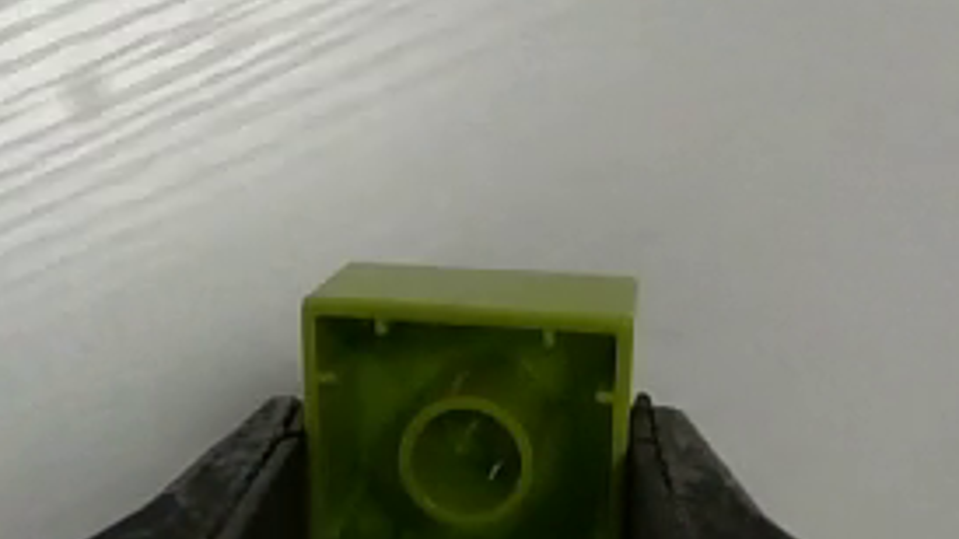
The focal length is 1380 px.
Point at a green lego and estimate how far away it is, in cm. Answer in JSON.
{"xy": [467, 390], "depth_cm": 13.0}
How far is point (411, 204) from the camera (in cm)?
22.4
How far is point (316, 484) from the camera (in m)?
0.13
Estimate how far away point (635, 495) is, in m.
0.12
